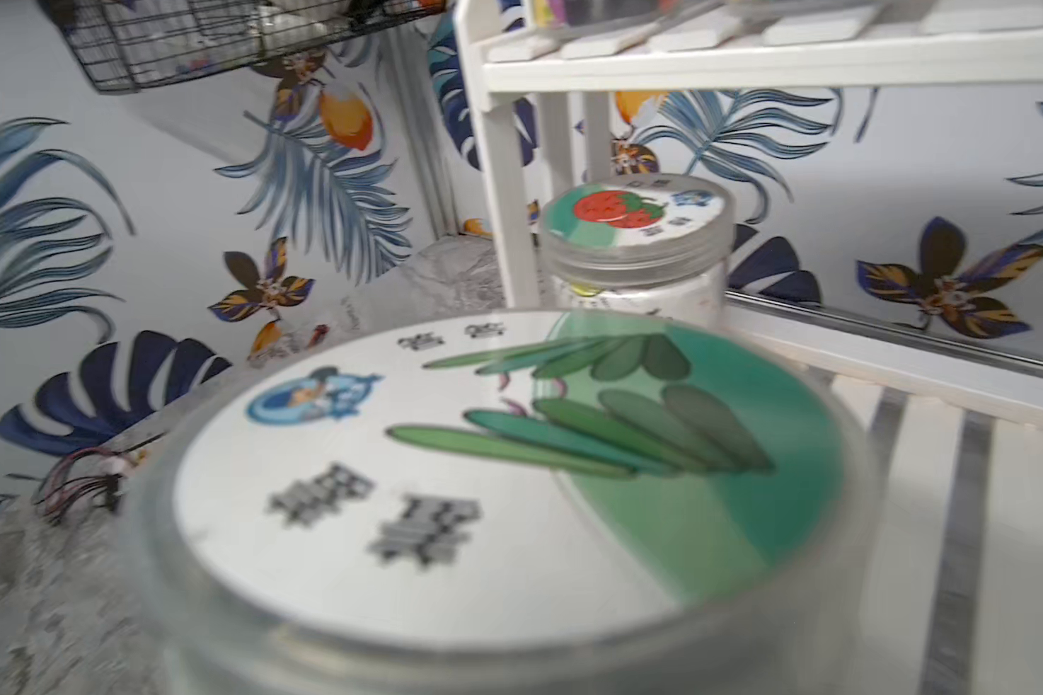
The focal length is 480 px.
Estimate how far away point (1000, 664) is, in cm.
13.9
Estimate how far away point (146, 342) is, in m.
0.56
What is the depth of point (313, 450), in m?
0.08
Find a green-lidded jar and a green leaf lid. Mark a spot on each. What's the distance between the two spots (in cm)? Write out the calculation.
Green-lidded jar: pixel (635, 234), depth ≈ 19.0 cm
Green leaf lid: pixel (499, 482), depth ≈ 7.0 cm
Offset in the image plane ≈ 8.2 cm
Depth offset = 19.0 - 7.0 = 12.0 cm
Total distance = sqrt(offset in the image plane^2 + depth offset^2) = sqrt(8.2^2 + 12.0^2) = 14.5 cm
